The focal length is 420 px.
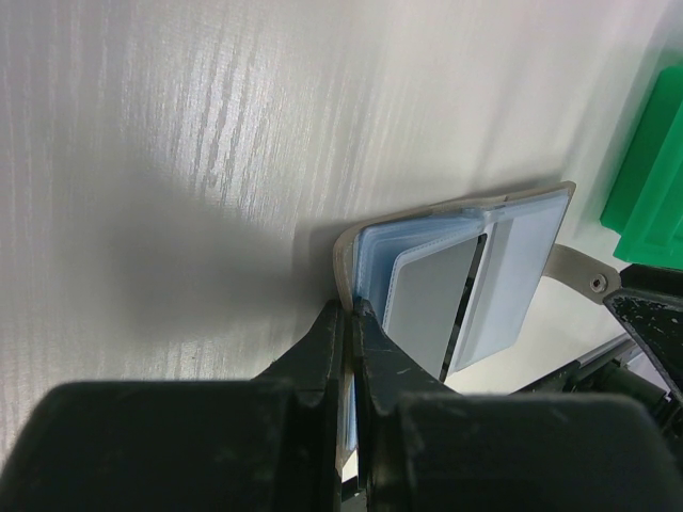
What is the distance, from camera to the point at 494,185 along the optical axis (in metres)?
0.183

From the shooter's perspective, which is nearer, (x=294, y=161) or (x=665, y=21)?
(x=294, y=161)

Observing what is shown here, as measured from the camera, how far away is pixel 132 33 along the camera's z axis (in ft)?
0.257

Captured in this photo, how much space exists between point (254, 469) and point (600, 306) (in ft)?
1.467

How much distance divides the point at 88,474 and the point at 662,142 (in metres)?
0.306

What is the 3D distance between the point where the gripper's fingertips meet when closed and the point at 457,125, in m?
0.077

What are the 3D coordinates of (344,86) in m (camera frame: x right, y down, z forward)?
(-0.001, -0.046, 0.113)

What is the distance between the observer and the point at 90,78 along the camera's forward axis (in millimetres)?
77

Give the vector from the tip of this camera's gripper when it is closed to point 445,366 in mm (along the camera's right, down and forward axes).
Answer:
(46, 33, 50)

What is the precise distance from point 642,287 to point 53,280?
0.242m

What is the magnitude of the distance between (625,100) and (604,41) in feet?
0.188

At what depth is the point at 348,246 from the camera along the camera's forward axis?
5.24 inches

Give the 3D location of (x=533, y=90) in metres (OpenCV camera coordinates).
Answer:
(0.076, -0.068, 0.169)

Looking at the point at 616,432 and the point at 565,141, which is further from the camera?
the point at 565,141

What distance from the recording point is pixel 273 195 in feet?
0.374

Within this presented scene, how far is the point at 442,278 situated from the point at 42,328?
12.7 centimetres

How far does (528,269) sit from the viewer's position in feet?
0.690

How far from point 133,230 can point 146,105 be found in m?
0.028

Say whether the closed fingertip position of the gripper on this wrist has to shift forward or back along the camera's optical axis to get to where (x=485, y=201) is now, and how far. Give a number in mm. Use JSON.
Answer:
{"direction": "forward", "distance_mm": 27}

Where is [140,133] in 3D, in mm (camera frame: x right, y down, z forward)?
(-43, -26, 87)

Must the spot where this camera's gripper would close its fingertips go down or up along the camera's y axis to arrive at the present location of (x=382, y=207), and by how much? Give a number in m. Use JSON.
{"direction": "up", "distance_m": 0.036}

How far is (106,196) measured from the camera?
88mm

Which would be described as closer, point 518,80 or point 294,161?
point 294,161

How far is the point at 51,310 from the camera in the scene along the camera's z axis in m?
0.091

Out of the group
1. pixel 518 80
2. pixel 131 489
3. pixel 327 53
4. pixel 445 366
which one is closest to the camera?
pixel 131 489

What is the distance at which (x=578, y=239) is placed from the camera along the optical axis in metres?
0.278

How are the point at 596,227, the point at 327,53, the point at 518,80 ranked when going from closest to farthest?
the point at 327,53
the point at 518,80
the point at 596,227
